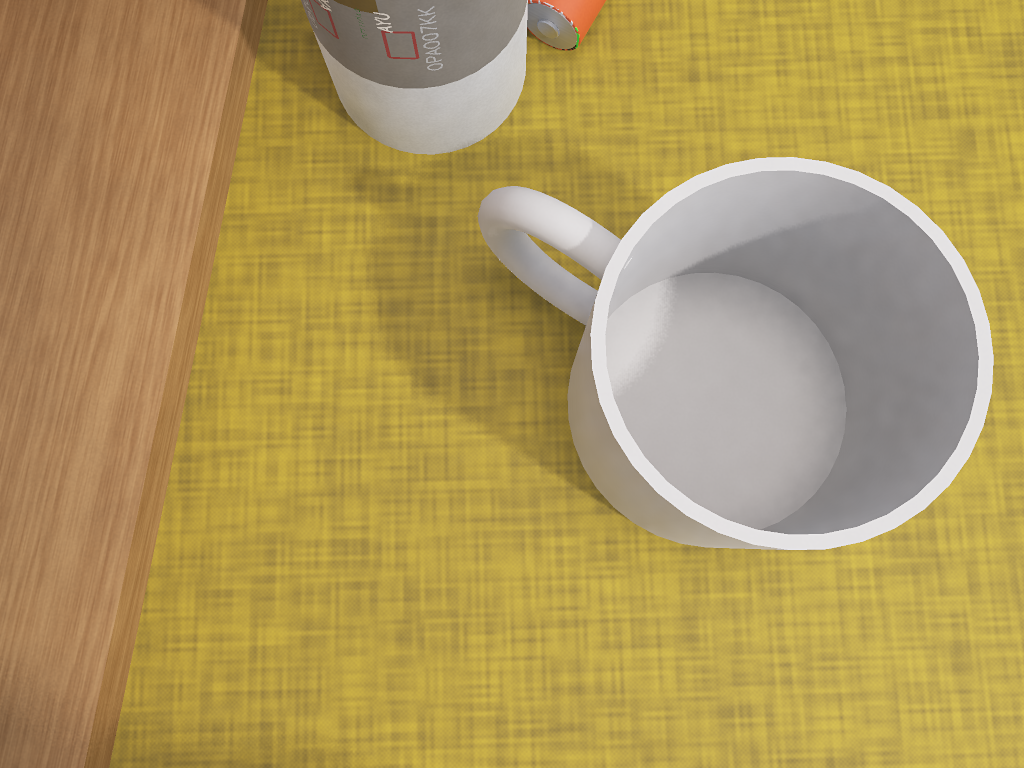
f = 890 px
**How far into the scene is the mug near (763, 352), counting from the camera? No need to be exact.**
From the viewpoint of this photo, the mug near (763, 352) is 26 cm away.

**How far is the spot at pixel (681, 240) from me, looking through this camera? No need to be exact.**
In camera coordinates, the spot at pixel (681, 240) has a depth of 22 cm.

**The mug near (763, 352) is how far from the spot at pixel (999, 578)? No need to be exact.**
The distance from the spot at pixel (999, 578) to the mug near (763, 352) is 9 cm.

**What's the 3D distance the spot at pixel (789, 469) to the spot at pixel (329, 49)? No need to be exact.**
As the crow flies, the spot at pixel (789, 469) to the spot at pixel (329, 49) is 17 cm.

